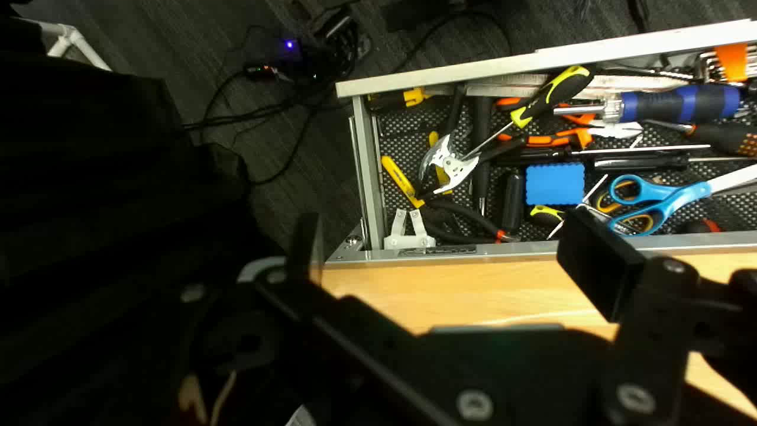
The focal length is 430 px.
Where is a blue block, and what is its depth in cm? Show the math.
Pixel: (555, 184)
Opposite edges: (554, 164), (555, 204)
Size in pixels = √((555 - 554)² + (204 - 164)²) = 40 px
Real size ≈ 4.8 cm
Depth = focal length × real size / size in pixels = 430 × 4.8 / 40 = 51.6 cm
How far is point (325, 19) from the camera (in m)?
1.352
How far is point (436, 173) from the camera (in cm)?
53.6
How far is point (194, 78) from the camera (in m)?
1.490
